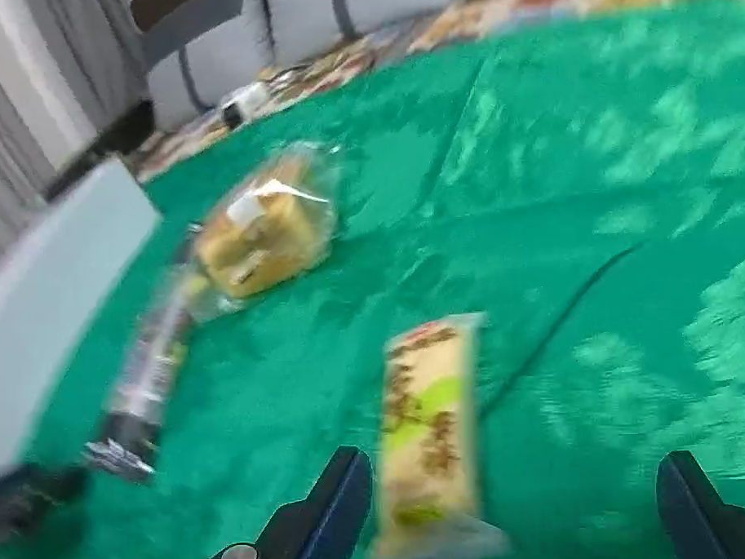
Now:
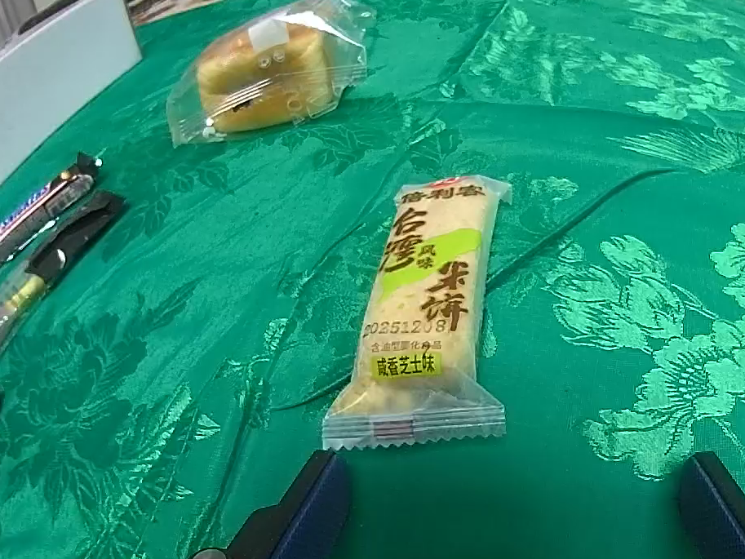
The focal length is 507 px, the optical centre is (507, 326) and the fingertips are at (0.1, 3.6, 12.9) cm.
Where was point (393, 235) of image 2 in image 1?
[388, 394]
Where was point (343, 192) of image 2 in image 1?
[351, 345]
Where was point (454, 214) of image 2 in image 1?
[434, 363]
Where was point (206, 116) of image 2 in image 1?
[219, 293]
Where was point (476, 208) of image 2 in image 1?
[452, 352]
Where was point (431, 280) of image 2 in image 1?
[424, 435]
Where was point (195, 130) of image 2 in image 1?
[213, 307]
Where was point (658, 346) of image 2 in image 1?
[636, 442]
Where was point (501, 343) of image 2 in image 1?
[499, 471]
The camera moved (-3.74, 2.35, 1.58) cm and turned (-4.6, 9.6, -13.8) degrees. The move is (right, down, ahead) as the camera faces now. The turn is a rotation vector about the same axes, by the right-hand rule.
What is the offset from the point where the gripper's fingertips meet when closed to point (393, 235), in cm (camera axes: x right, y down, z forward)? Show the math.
Same point in image 1: (388, 394)
Lens distortion: small
Without the rotation = (388, 394) rotated by (4.6, -9.6, 13.8) degrees = (287, 314)
Parallax in x = 287 - 393 = -106 px
Pixels from centre = 287 - 507 = -220 px
Depth = (focal length * move right - pixels from centre * move ahead) / parallax = (507 * (-3.74) - (-220) * 1.58) / (-106) = (-1896.18 - (-347.6)) / (-106) = -1548.58 / (-106) = 14.6 cm
Right of the camera = (x - centre x) * depth / focal length = (393 - 507) * 14.6 / 507 = -3.3 cm
Down from the camera = (y - centre y) * depth / focal length = (235 - 326) * 14.6 / 507 = -2.6 cm
From the fingertips = (right, down, depth) - fingertips = (-3.3, -2.6, 14.6) - (0.1, 3.6, 12.9) = (-3.4, -6.2, 1.7) cm
Would closing now pinch that exact spot? no
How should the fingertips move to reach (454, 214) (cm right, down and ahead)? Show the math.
Same point in image 1: (434, 363)
Lens distortion: small
Without the rotation = (434, 363) rotated by (4.6, -9.6, 13.8) degrees = (343, 294)
Parallax in x = 343 - 454 = -111 px
Pixels from centre = 343 - 507 = -164 px
Depth = (focal length * move right - pixels from centre * move ahead) / parallax = (507 * (-3.74) - (-164) * 1.58) / (-111) = (-1896.18 - (-259.12)) / (-111) = -1637.06 / (-111) = 14.7 cm
Right of the camera = (x - centre x) * depth / focal length = (454 - 507) * 14.7 / 507 = -1.5 cm
Down from the camera = (y - centre y) * depth / focal length = (214 - 326) * 14.7 / 507 = -3.2 cm
From the fingertips = (right, down, depth) - fingertips = (-1.5, -3.2, 14.7) - (0.1, 3.6, 12.9) = (-1.6, -6.8, 1.8) cm
Would closing now pinch that exact spot? no
